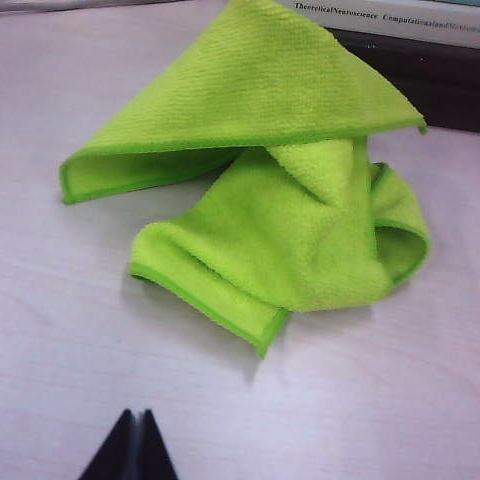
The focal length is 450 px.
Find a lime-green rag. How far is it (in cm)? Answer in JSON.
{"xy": [305, 227], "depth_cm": 19.3}
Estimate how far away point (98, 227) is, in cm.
25.5
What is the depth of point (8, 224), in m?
0.254
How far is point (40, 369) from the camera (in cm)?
19.6
